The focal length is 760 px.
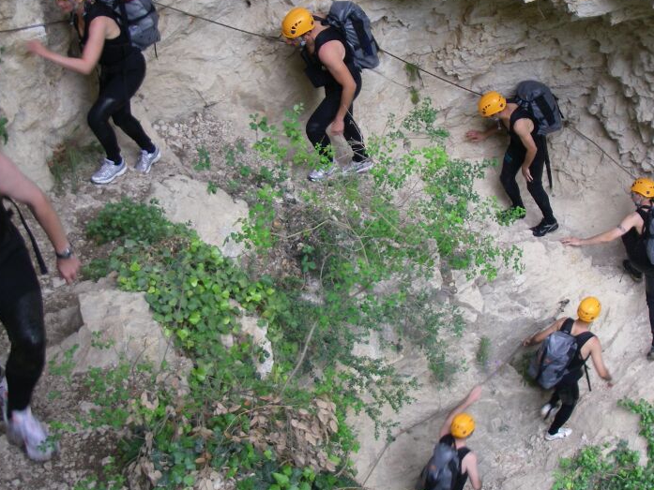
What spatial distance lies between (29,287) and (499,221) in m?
4.60

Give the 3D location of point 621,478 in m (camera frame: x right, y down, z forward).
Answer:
(2.52, 1.99, 6.52)

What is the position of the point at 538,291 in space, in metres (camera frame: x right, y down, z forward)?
(2.03, 0.45, 7.30)

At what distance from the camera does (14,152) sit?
5.31 m

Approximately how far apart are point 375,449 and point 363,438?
0.15 m

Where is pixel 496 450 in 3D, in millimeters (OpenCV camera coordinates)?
(1489, 1799, 6684)

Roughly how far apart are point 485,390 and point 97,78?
426cm

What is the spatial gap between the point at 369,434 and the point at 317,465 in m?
1.85

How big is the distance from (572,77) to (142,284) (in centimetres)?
486

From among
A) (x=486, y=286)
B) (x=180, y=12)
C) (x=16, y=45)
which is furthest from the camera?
(x=486, y=286)

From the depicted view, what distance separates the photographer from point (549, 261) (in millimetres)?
7455

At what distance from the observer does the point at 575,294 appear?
736cm

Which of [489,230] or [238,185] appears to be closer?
[238,185]

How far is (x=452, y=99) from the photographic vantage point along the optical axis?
753 centimetres

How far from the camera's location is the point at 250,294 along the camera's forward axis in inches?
203

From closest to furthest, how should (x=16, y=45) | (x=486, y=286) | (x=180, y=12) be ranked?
(x=16, y=45) < (x=180, y=12) < (x=486, y=286)

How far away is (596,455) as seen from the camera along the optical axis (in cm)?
655

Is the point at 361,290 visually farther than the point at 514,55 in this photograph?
No

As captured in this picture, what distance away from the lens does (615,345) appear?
720 cm

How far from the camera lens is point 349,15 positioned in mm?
5993

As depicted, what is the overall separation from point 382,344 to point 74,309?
8.30ft

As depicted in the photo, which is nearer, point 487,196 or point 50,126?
point 50,126

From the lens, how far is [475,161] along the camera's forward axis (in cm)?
782
